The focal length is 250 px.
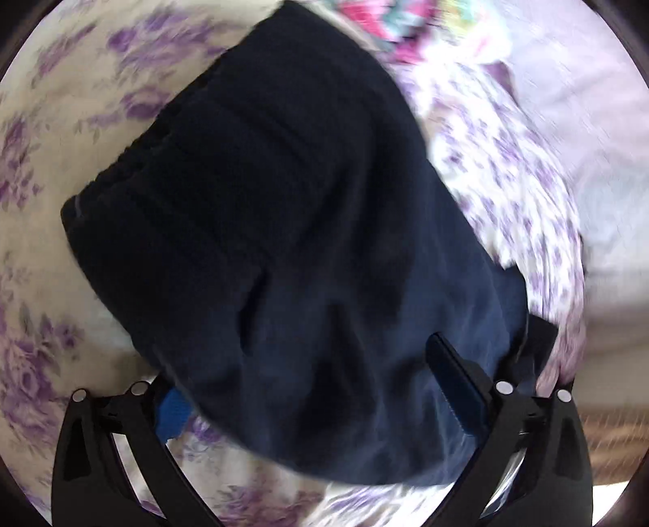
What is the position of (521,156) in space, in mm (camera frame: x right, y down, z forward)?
(344, -190, 297)

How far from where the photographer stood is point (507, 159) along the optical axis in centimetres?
25.0

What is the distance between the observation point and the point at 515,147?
0.290m

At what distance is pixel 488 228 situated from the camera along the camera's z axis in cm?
17.7

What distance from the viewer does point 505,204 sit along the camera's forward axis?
0.700ft

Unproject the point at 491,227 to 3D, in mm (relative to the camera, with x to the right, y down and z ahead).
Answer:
(148, -34, 181)

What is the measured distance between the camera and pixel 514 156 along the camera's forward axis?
0.282 metres

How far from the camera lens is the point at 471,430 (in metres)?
0.061

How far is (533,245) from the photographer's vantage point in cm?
30.1

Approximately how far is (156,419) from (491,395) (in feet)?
0.351

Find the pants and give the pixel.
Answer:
(284, 243)

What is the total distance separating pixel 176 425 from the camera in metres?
0.059
